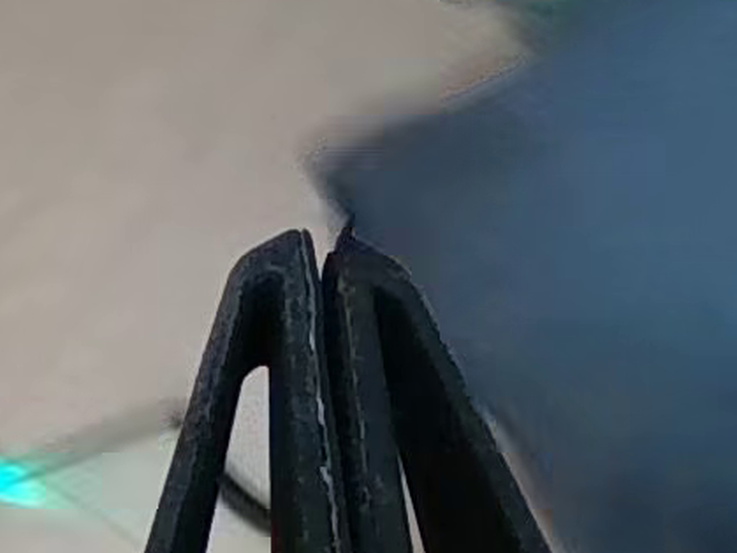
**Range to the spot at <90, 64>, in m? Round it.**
roughly 1.17 m

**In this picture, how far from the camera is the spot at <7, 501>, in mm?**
roughly 1023 mm

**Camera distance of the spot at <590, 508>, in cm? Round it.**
roughly 55 cm

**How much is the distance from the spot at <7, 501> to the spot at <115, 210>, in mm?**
roughly 302 mm

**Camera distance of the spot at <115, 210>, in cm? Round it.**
roughly 112 cm

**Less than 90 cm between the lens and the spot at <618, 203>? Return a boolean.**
true

